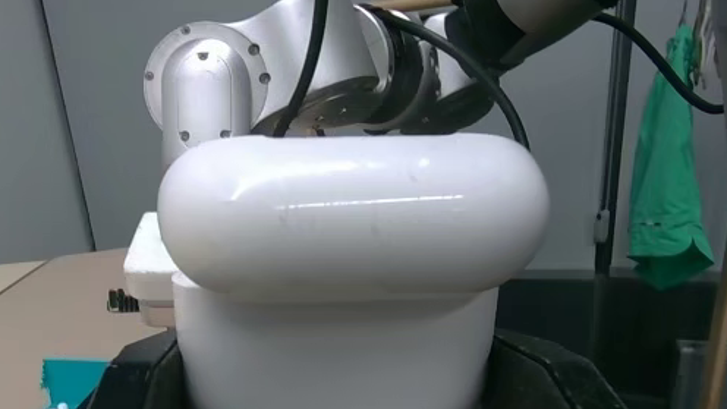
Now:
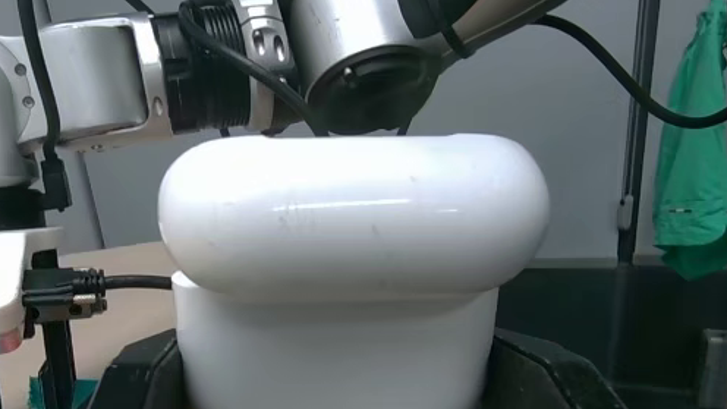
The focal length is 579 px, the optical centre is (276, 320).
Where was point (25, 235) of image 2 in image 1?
moved
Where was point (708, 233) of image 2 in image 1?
[676, 245]
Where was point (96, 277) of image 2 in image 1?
moved
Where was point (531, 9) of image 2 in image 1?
moved
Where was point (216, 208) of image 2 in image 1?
moved
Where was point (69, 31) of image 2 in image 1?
moved
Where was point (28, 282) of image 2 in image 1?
moved
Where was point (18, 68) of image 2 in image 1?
moved
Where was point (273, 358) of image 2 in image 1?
moved
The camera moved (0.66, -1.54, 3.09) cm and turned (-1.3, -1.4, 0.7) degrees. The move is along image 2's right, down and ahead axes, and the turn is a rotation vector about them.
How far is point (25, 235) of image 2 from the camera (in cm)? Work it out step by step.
In image 1: it moved, so can't triangulate
Estimated depth: about 24.7 cm
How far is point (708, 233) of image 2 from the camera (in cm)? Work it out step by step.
In image 1: (676, 245)
Lens distortion: too large to triangulate
Estimated depth: about 79.9 cm
